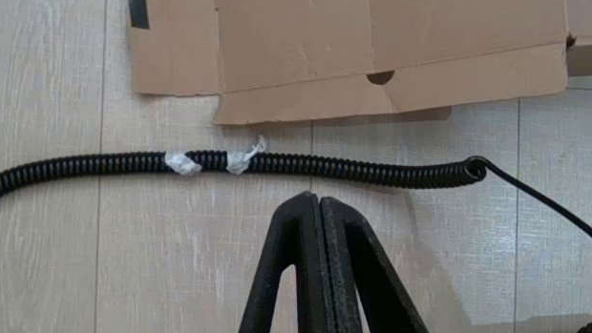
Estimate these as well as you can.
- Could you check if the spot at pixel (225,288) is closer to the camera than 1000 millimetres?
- Yes.
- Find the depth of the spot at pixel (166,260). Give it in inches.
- Seen from the camera, the spot at pixel (166,260) lies at a depth of 23.7 inches.
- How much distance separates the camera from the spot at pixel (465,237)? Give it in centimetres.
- Looking through the camera, the spot at pixel (465,237) is about 62.2 centimetres away.
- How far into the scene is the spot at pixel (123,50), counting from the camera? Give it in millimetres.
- The spot at pixel (123,50) is at a depth of 626 millimetres.
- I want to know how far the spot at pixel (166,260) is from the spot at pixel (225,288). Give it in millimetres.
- The spot at pixel (225,288) lies at a distance from the spot at pixel (166,260) of about 65 millimetres.
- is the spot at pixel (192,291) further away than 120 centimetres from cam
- No.
